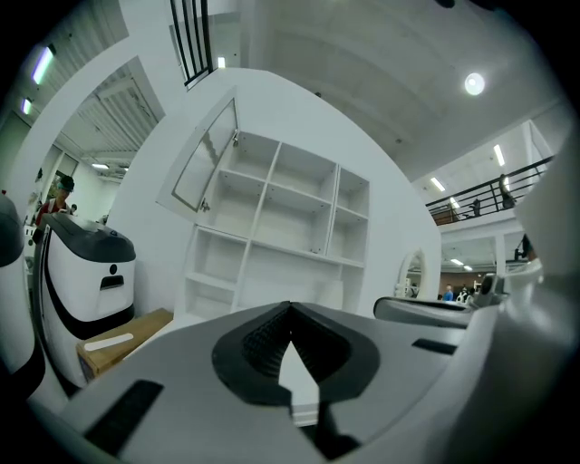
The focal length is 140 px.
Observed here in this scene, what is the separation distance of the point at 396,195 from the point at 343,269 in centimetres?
114.8

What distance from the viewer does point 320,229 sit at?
0.847m

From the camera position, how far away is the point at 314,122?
1.209 m

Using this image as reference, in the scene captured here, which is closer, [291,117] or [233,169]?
[233,169]

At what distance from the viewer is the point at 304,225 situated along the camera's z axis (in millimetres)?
981

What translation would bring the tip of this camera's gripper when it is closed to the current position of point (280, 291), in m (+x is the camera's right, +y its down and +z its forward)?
(-0.063, 0.337, 0.762)

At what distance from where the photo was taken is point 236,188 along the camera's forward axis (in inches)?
33.30

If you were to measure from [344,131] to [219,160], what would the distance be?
57.05 inches

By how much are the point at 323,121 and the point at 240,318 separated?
1788 millimetres

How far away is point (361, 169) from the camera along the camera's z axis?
1.231 m

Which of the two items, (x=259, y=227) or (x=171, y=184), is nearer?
(x=171, y=184)

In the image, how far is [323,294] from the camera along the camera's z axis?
2.763 ft

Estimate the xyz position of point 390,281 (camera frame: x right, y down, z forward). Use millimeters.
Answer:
(974, 467, 1102)

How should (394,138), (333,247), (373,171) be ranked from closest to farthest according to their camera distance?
(333,247), (373,171), (394,138)

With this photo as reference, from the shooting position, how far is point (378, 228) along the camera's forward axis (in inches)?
45.09

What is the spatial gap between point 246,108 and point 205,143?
42.12 inches

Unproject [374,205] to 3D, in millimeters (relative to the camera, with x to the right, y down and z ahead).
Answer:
(829, -267, 1183)

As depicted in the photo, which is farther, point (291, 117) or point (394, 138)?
point (394, 138)

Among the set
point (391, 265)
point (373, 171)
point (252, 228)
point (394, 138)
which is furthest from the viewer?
point (394, 138)

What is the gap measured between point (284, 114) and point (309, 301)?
1719 millimetres

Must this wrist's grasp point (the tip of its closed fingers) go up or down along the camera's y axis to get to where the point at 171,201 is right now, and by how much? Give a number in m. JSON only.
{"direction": "up", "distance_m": 0.159}

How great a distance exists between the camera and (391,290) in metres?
1.094

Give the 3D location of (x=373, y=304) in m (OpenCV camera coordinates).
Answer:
(0.753, 0.632, 1.021)

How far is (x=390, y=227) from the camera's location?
1.197 metres

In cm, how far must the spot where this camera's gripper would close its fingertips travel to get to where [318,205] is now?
78.4

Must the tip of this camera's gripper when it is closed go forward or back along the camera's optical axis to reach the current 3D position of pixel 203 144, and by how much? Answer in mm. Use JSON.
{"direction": "forward", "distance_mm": 332}

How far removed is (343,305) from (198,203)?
106.1cm
